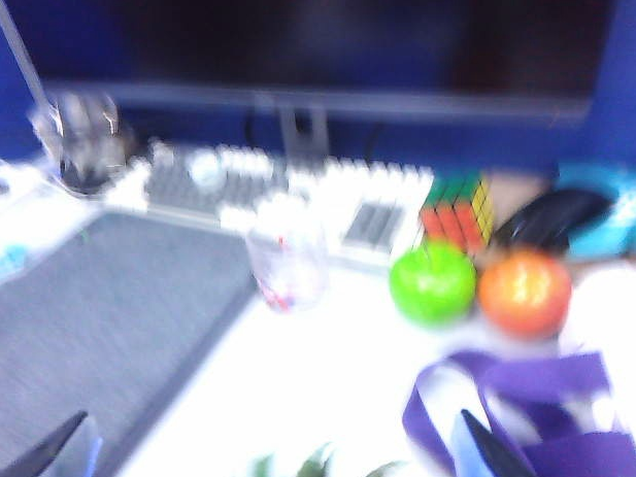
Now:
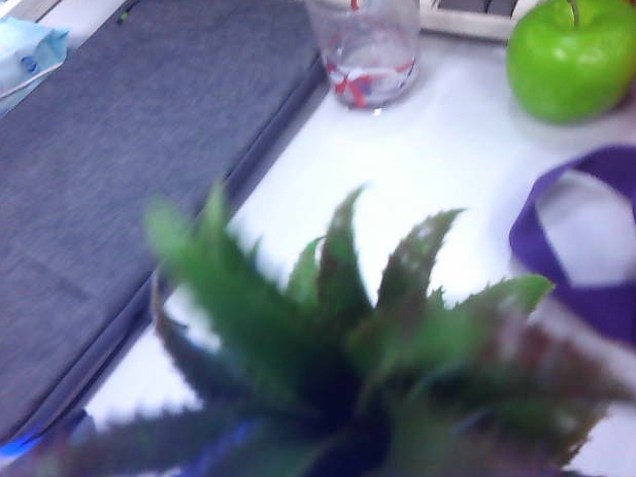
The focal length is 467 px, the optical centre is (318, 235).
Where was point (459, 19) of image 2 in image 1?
[355, 252]
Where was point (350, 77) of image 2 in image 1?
[278, 293]
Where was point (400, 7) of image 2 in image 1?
[314, 249]
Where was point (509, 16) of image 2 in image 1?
[389, 255]
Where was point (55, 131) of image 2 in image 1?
[11, 335]
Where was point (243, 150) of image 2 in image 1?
[190, 351]
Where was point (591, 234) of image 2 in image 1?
[459, 413]
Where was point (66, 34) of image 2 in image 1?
[27, 248]
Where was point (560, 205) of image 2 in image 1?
[436, 391]
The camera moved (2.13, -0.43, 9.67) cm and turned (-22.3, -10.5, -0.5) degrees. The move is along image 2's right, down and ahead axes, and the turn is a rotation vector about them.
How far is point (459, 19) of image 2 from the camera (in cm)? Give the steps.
In image 1: (355, 252)
Lens distortion: small
Without the rotation = (355, 252) rotated by (22.3, 10.5, 0.5) degrees = (451, 61)
Shift in y = 61 − 19 = 42 px
Pixels from centre = 61 − 235 = -174 px
Depth = (focal length × move down − pixels from centre × move ahead) ÷ shift = (467 × (-0.43) − (-174) × 9.67) ÷ 42 = (-200.81 − (-1682.58)) ÷ 42 = 1481.77 ÷ 42 = 35.3 cm
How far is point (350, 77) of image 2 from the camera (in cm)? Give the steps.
In image 1: (278, 293)
Lens distortion: small
Without the rotation = (278, 293) rotated by (22.3, 10.5, 0.5) degrees = (365, 107)
Shift in y = 107 − 77 = 30 px
Pixels from centre = 107 − 235 = -128 px
Depth = (focal length × move down − pixels from centre × move ahead) ÷ shift = (467 × (-0.43) − (-128) × 9.67) ÷ 30 = (-200.81 − (-1237.76)) ÷ 30 = 1036.95 ÷ 30 = 34.6 cm
